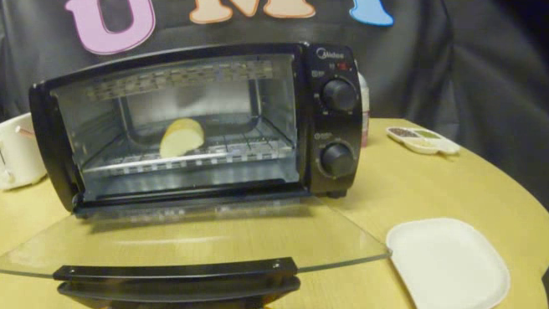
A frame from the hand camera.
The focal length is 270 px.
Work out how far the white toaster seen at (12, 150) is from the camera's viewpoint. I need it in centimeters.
Around 35.8 centimeters.

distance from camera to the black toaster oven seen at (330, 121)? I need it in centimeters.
Maybe 29.2 centimeters.

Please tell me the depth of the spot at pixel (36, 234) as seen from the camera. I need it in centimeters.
24.0 centimeters from the camera.

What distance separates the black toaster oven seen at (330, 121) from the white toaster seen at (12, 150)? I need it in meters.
About 0.565 meters.

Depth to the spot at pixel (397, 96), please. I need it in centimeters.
Looks like 82.2 centimeters.

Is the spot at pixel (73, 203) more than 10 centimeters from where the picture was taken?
yes

